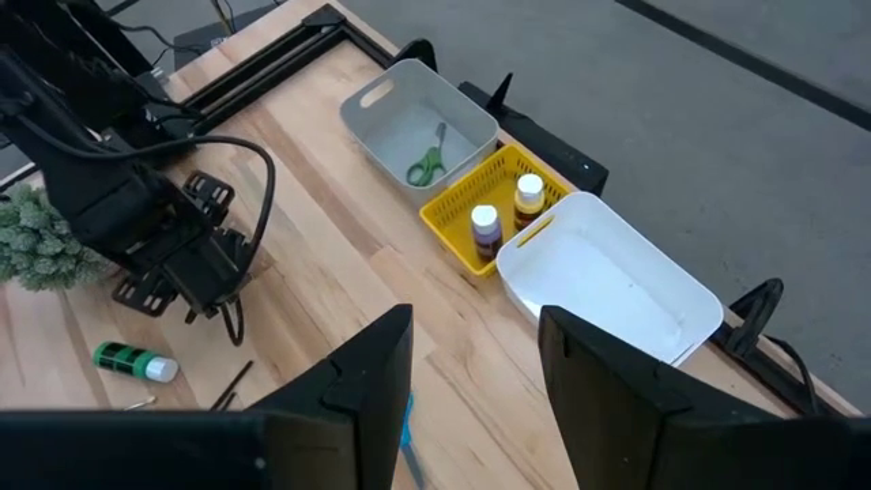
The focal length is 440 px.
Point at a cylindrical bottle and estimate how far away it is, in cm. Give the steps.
Position in the image: (119, 358)
Endpoints: (96, 351), (176, 373)
Apparent span = √((176 − 96)² + (373 − 351)²) = 83 px
True span ≈ 10.5 cm
Distance from the camera = focal length × true span / apparent span = 440 × 10.5 / 83 = 55.7 cm
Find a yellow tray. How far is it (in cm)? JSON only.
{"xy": [485, 185], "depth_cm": 57.8}
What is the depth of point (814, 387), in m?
0.429
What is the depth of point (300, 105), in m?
0.721
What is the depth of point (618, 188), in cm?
155.9
